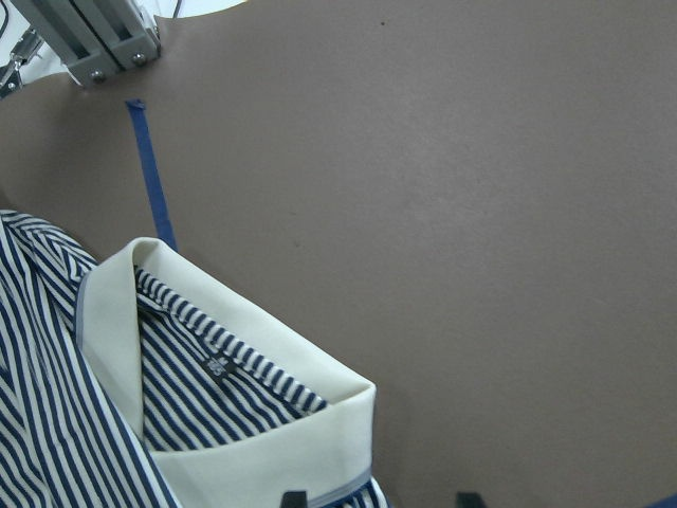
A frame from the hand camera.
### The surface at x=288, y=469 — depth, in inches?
About 9.1 in.

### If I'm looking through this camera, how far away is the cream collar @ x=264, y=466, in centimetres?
About 23.2 cm.

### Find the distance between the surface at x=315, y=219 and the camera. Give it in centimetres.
About 29.0 cm.

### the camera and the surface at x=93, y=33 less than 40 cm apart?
Yes.

